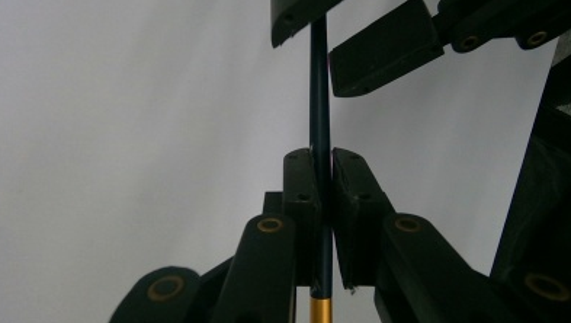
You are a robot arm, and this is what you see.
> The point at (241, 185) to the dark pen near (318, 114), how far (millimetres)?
approx. 98 mm
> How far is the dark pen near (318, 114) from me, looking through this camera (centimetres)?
approx. 9.2 cm
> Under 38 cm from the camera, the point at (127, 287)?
yep
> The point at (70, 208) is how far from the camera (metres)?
approx. 0.173 m
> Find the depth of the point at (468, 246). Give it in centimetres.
approx. 18.4 cm
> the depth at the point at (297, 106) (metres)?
approx. 0.185 m
